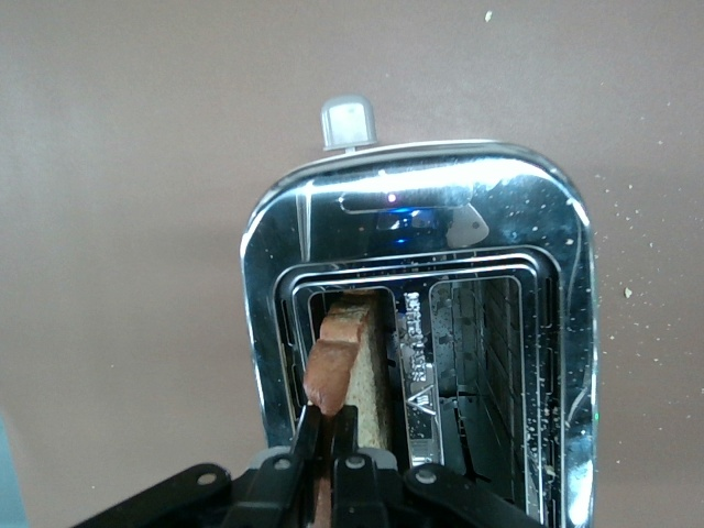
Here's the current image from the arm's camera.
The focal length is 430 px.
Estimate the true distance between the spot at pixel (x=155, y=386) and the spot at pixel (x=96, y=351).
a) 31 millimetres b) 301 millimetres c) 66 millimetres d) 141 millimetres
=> c)
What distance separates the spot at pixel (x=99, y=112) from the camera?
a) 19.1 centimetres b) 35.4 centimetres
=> b)
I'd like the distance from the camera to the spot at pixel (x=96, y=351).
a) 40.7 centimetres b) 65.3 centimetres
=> a)
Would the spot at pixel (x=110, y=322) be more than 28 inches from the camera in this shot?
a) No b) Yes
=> a)
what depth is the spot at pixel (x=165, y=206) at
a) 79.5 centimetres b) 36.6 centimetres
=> b)
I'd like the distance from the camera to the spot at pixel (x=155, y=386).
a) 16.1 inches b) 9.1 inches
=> a)
